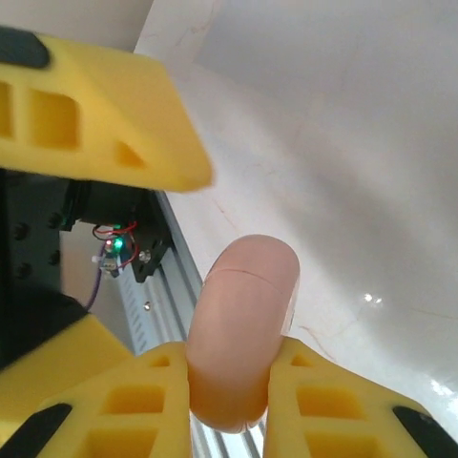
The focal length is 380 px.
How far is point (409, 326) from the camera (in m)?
0.169
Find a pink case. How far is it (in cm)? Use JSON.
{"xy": [241, 334], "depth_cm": 7.6}
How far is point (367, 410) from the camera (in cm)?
6.1
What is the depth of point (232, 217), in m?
0.293
